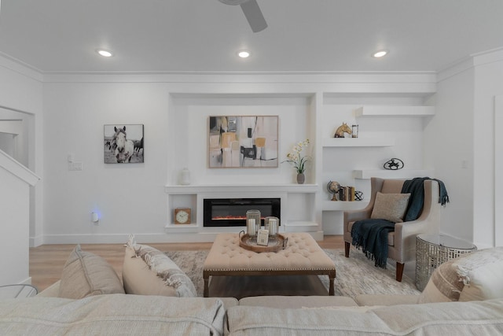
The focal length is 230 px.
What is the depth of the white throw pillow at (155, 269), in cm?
90.9
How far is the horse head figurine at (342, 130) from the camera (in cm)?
366.1
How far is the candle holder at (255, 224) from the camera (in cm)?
232.1
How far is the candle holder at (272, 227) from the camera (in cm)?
227.0
